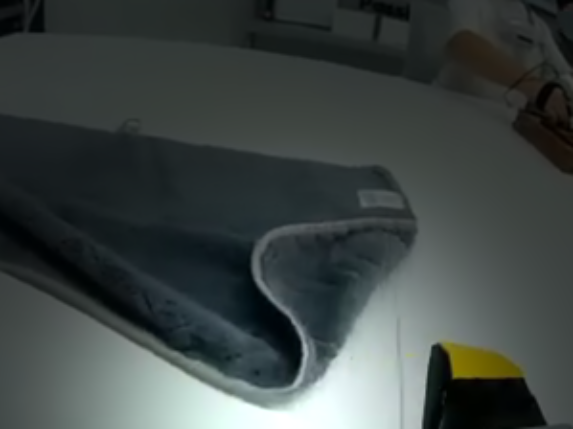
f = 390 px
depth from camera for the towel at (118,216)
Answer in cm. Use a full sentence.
Measured from the camera, the towel at (118,216) is 31.8 cm away.
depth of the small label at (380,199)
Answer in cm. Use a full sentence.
In camera coordinates, the small label at (380,199) has a depth of 41.8 cm.
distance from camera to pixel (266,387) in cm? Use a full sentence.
The z-distance from the camera to pixel (266,387) is 22.7 cm.
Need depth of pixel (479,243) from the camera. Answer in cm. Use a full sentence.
Pixel (479,243) sits 41.4 cm from the camera.
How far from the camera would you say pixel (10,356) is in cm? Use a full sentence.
The camera depth at pixel (10,356) is 19.4 cm.
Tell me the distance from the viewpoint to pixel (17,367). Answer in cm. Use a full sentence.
The camera sees pixel (17,367) at a depth of 19.0 cm.
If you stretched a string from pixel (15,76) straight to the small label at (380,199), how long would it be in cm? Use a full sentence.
The vector from pixel (15,76) to the small label at (380,199) has a length of 76.0 cm.
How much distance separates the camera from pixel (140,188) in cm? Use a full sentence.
Pixel (140,188) appears at a camera distance of 36.6 cm.
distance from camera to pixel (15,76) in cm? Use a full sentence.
Seen from the camera, pixel (15,76) lies at a depth of 64.4 cm.
